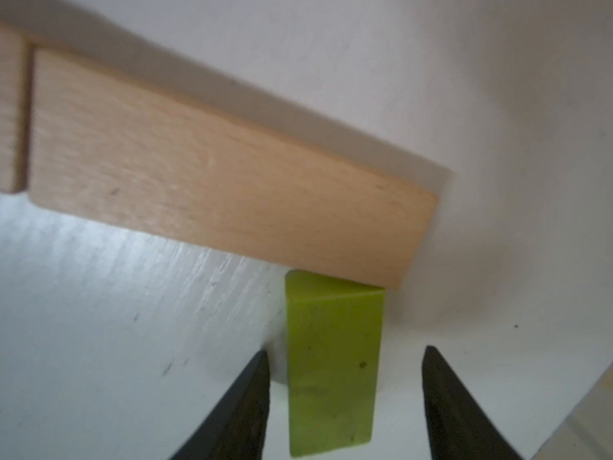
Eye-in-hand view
[request] Am I right that the short beige plank seen at [147, 162] is wider than 2 cm?
1. No
2. Yes
[reply] 2.
[request] Distance of the short beige plank seen at [147, 162] from the lens?
1. 6.1 cm
2. 12.3 cm
[reply] 1.
